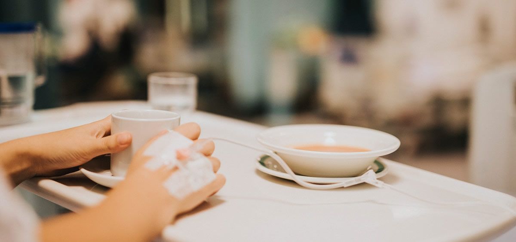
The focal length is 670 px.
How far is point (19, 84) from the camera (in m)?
1.051
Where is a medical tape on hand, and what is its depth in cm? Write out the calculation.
Location: (185, 169)
Endpoints: (154, 141), (203, 187)
Size in pixels = √((203 − 154)² + (187 − 141)²) = 67 px
Physical size ≈ 6.7 cm
Depth = focal length × physical size / size in pixels = 670 × 6.7 / 67 = 67.0 cm
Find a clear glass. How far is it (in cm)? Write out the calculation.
Location: (173, 92)
Endpoints: (148, 86), (196, 97)
Size in pixels = √((196 − 148)² + (97 − 86)²) = 49 px
Physical size ≈ 8.5 cm
Depth = focal length × physical size / size in pixels = 670 × 8.5 / 49 = 116.2 cm
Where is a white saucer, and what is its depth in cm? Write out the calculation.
Location: (281, 174)
Endpoints: (257, 167), (388, 172)
Size in pixels = √((388 − 257)² + (172 − 167)²) = 131 px
Physical size ≈ 15.5 cm
Depth = focal length × physical size / size in pixels = 670 × 15.5 / 131 = 79.3 cm
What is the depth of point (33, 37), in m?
1.086
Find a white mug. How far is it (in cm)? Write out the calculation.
Location: (138, 132)
Endpoints: (111, 159), (163, 110)
Size in pixels = √((163 − 111)² + (159 − 110)²) = 71 px
Physical size ≈ 7.6 cm
Depth = focal length × physical size / size in pixels = 670 × 7.6 / 71 = 71.7 cm
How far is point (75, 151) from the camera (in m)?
0.742
